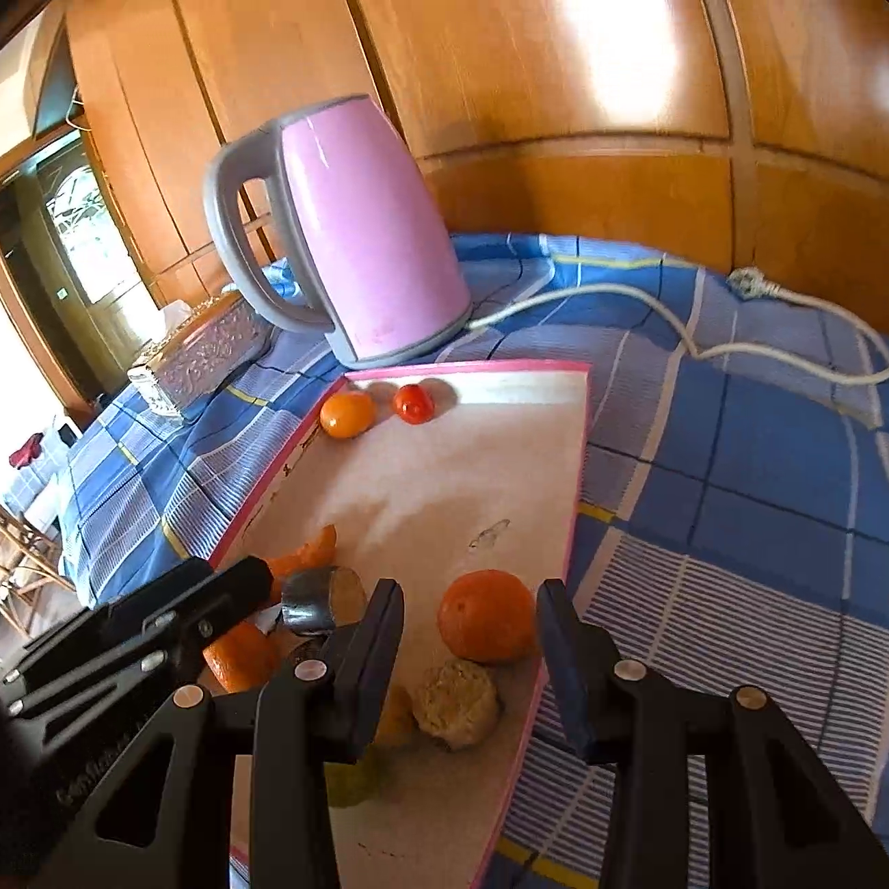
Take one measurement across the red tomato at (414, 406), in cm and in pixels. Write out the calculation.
Physical size ≈ 2.8 cm
Edges: (407, 384), (420, 424)
Size in the image = √((420 - 407)² + (424 - 384)²) = 42 px
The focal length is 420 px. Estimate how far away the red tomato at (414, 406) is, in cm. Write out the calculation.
Distance from the camera = focal length · physical size / size in the image = 420 · 2.8 / 42 = 28.0 cm
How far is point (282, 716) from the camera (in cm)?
6.2
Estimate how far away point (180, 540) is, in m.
0.26
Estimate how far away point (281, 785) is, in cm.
4.6
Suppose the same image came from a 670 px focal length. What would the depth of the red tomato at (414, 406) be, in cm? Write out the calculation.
Distance from the camera = focal length · physical size / size in the image = 670 · 2.8 / 42 = 44.7 cm
